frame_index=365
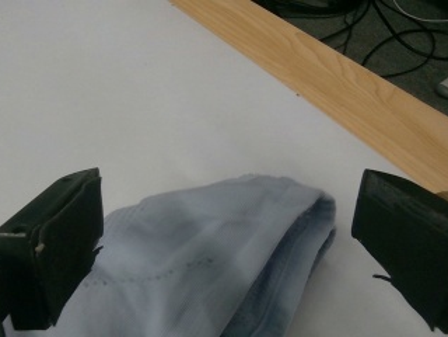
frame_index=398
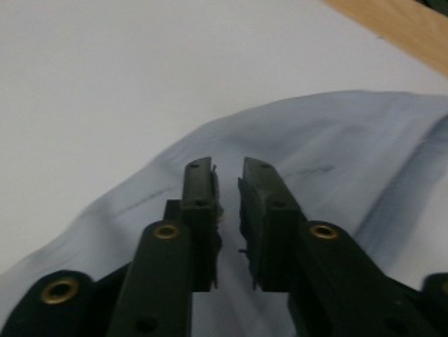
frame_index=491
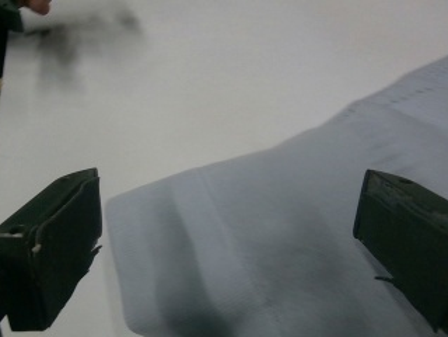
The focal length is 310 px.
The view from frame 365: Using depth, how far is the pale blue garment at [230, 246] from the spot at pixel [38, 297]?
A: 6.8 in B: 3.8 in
B
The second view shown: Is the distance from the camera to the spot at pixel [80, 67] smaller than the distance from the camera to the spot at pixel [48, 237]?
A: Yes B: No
B
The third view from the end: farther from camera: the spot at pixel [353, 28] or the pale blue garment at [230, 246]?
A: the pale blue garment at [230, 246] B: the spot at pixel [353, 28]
B
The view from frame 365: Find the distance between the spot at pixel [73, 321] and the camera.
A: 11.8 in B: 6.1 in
B
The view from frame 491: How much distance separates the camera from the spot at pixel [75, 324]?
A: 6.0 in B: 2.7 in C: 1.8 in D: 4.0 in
A
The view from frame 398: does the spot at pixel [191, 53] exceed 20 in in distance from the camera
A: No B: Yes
A
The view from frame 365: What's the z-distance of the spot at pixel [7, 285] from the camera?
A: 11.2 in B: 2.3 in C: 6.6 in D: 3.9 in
B
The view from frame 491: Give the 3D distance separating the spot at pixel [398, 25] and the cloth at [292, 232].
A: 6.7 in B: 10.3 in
B
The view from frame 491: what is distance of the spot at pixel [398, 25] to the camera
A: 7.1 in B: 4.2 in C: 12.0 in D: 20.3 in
C
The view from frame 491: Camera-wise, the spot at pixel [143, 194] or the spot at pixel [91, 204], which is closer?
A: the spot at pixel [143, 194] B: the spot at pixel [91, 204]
B
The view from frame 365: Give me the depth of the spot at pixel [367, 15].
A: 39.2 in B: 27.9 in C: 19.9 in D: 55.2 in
D
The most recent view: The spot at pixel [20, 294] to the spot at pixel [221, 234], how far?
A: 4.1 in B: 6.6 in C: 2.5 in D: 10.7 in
A
